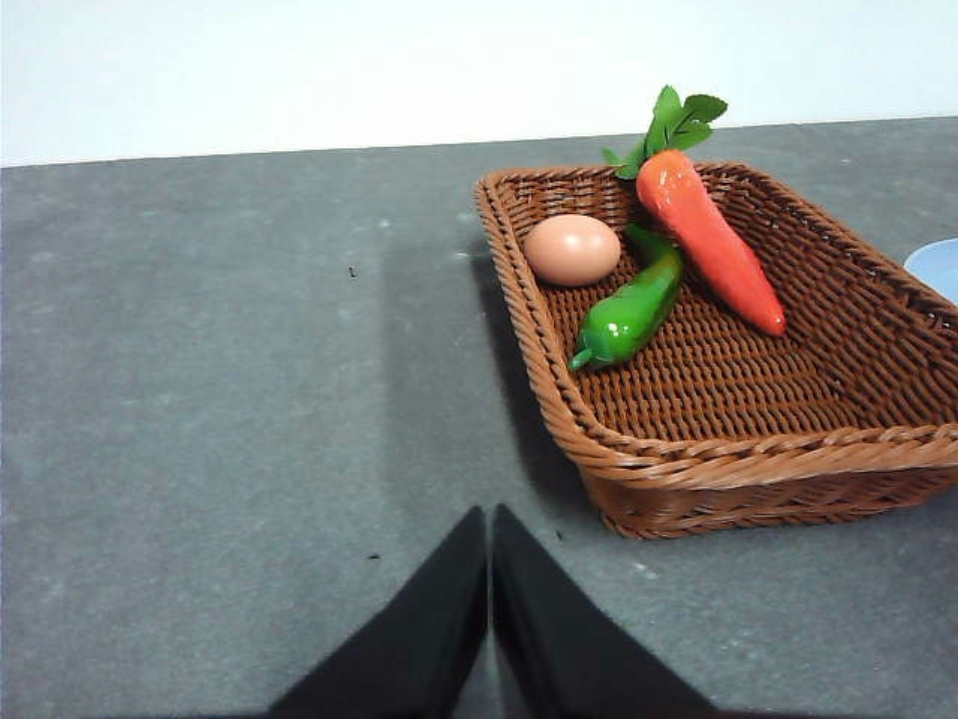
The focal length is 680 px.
Report the vector from the camera to the carrot as three numbers in metres, with axes x forward, y right, z down. [0.405, 0.129, -0.077]
Measured from the camera, what are the coordinates of the green pepper along x forward, y right, z down? Please use metres. [0.346, 0.072, -0.025]
